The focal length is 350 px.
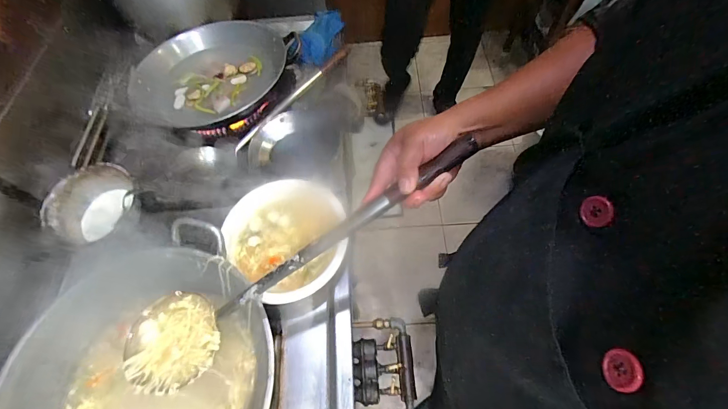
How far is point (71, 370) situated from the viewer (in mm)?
563

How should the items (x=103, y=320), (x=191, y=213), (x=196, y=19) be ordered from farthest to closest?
1. (x=196, y=19)
2. (x=191, y=213)
3. (x=103, y=320)

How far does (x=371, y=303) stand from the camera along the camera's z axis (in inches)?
58.36

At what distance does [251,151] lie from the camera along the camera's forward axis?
2.432 feet

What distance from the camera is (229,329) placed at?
567 millimetres

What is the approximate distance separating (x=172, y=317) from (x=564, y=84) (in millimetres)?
588

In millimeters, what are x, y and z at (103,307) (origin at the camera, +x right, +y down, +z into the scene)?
(-442, 176, 605)

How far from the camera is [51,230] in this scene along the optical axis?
2.191ft

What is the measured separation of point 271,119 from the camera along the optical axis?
822 millimetres

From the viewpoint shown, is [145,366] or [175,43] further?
[175,43]

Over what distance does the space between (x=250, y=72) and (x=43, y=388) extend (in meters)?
0.73

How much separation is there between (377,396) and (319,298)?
19.5 cm

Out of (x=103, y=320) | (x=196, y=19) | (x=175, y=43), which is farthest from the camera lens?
(x=196, y=19)

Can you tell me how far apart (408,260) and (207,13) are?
1144 mm

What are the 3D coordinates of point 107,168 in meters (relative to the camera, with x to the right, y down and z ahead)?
(-0.528, -0.074, 0.736)

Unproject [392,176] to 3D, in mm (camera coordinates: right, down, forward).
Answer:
(34, -33, 417)

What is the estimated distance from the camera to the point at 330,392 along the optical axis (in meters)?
0.62

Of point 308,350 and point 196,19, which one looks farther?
point 196,19

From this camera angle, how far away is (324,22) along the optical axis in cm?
103.1

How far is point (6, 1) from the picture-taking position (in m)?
0.78

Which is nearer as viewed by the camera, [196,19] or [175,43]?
[175,43]

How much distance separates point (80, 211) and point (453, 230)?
1.27 meters

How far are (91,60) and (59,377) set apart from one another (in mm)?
779
